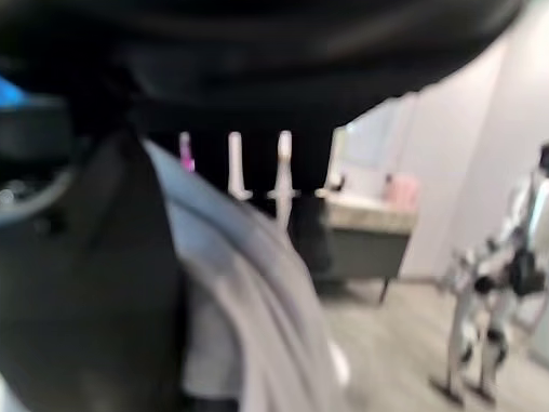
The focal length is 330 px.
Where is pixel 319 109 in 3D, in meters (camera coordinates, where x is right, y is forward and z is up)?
(0.010, 0.075, 0.022)

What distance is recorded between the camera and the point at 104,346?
6.3cm

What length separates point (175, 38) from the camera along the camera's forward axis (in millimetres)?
48

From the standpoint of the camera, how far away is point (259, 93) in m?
0.062

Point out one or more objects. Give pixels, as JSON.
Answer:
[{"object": "grey cloth", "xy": [269, 309]}]

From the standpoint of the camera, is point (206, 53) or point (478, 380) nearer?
point (206, 53)

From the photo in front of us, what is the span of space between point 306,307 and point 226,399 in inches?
1.23

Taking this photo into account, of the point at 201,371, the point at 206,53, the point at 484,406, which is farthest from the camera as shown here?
the point at 484,406

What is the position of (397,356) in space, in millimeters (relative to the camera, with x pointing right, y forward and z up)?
(542, 1498, -666)

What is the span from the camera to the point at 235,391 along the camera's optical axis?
0.267 feet

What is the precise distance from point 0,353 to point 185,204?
4.7 centimetres

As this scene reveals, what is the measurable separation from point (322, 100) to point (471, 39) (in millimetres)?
27

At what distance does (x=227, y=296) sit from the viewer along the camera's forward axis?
8.0 centimetres

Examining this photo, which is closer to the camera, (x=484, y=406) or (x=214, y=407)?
(x=214, y=407)

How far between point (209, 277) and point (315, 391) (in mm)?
50

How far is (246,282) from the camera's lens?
0.274 feet

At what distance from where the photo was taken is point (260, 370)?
82 mm

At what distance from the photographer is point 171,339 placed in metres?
0.071
